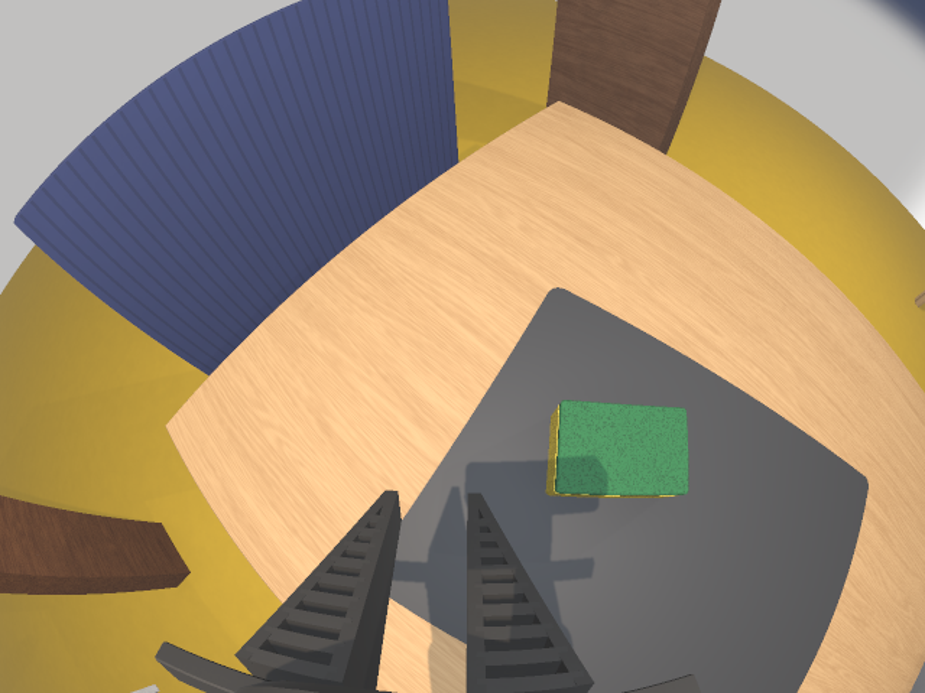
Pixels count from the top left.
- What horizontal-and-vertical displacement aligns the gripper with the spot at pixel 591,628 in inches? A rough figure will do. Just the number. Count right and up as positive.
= +4, -6
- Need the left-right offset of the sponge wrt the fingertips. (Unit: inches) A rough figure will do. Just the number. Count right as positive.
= +4
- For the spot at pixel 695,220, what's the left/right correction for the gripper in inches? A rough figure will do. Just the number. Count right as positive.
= +10
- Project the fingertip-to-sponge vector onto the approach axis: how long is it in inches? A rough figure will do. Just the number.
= 4
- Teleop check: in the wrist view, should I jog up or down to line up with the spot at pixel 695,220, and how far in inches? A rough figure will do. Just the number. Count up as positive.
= +4
